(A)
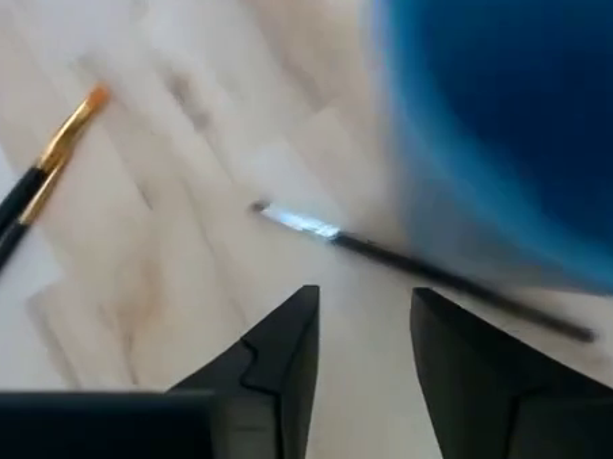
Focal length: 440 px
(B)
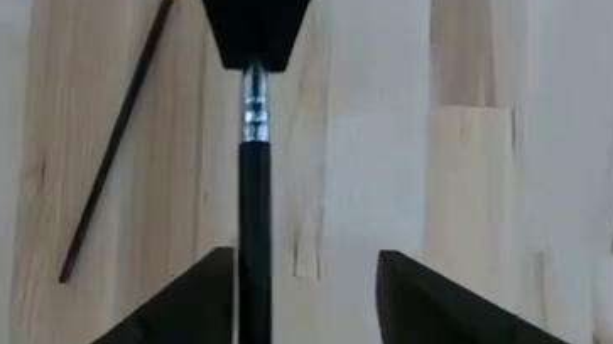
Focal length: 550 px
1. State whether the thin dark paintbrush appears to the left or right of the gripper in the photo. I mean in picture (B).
left
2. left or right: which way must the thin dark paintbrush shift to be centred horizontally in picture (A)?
left
